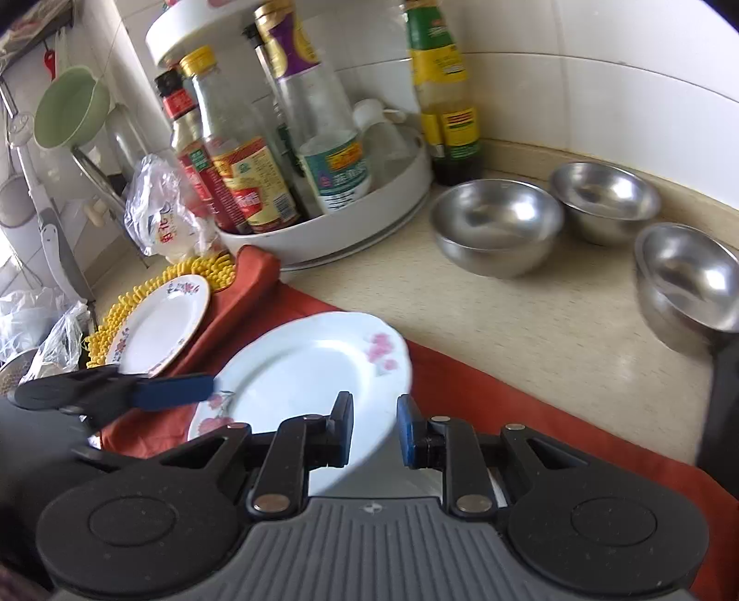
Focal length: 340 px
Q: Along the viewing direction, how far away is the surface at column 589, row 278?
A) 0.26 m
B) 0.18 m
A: A) 0.26 m
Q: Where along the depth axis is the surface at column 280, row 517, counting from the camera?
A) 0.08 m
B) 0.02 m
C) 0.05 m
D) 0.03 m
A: C) 0.05 m
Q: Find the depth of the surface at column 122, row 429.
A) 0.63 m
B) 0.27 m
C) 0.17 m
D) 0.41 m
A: B) 0.27 m
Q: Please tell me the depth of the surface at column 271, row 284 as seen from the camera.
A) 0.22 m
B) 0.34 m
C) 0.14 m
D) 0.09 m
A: B) 0.34 m
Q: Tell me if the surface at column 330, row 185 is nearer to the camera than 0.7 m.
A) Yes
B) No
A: A) Yes
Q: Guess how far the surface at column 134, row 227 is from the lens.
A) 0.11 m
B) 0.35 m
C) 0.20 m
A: B) 0.35 m
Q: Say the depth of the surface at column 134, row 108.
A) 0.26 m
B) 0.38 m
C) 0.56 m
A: B) 0.38 m
